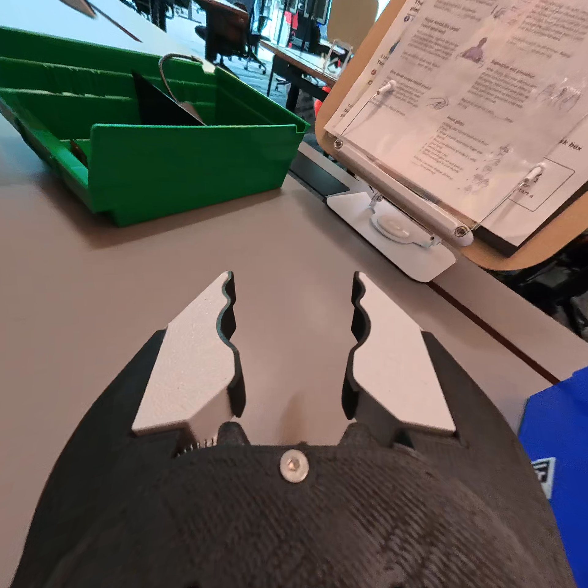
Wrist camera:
How far from the camera would you say the spot at pixel (350, 413) is? A rough figure will do.
8cm
Compute the depth of the grey table located at (95, 286) in camera coordinates. A rough figure will do.
21cm
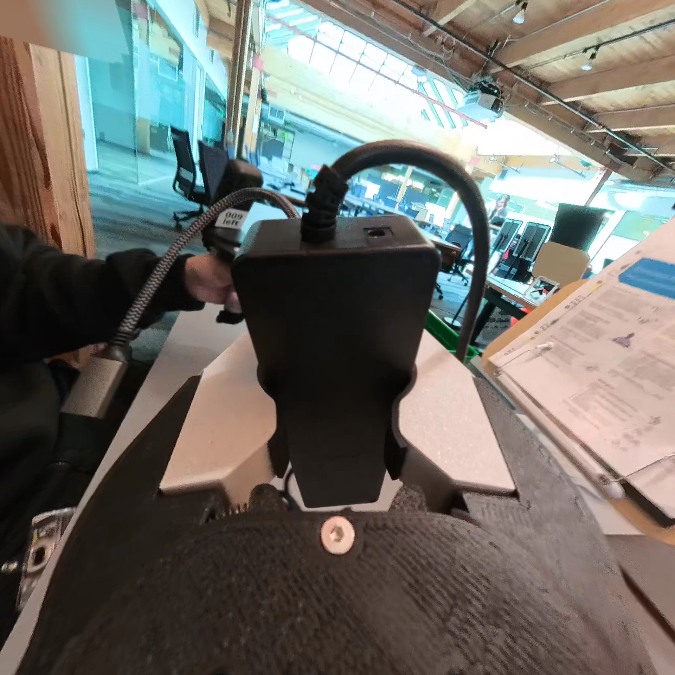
How far from the camera would you say the spot at pixel (105, 177) is? A rough figure will do.
411cm
Compute the depth of the silver plug located at (96, 387) in camera coordinates. A rough figure will do.
20cm
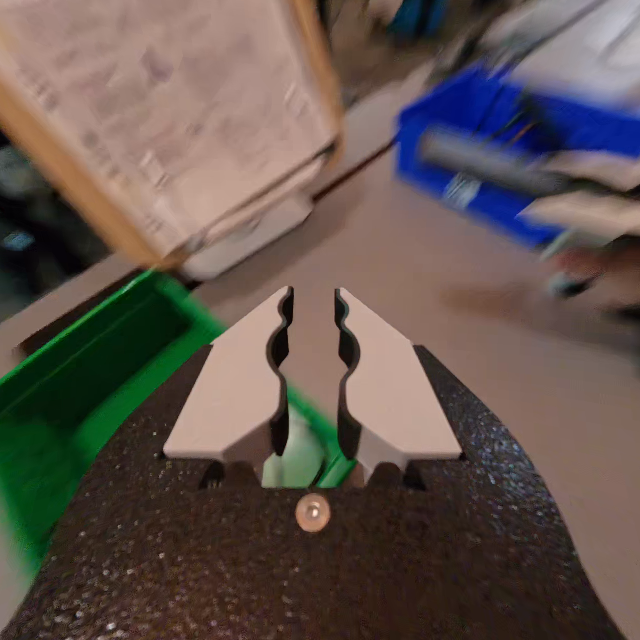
How far from the camera would you say the spot at pixel (60, 608) is? A rough figure will do.
4cm
Compute the depth of the spot at pixel (102, 366) in camera coordinates. A rough figure will do.
33cm
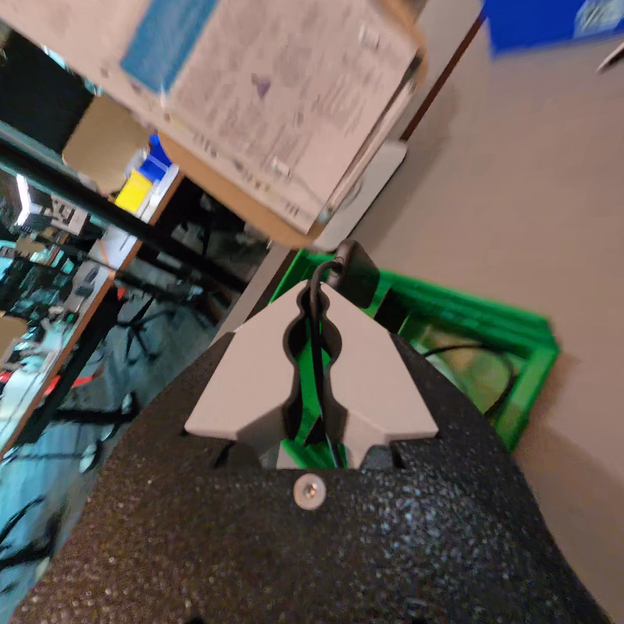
How far from the camera would you say the spot at pixel (515, 281) is? A rough figure will do.
30cm
Compute the depth of the spot at pixel (256, 223) in camera coordinates. A rough figure will do.
36cm
